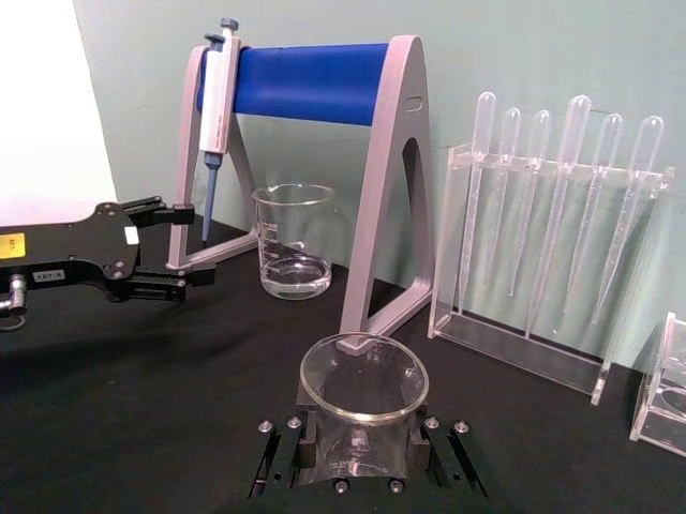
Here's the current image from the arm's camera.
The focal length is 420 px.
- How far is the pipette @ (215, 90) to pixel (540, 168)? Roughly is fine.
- About 0.33 m
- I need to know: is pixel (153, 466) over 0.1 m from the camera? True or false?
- True
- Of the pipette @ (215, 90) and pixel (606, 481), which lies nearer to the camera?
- Pixel (606, 481)
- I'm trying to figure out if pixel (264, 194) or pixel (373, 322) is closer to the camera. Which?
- Pixel (373, 322)
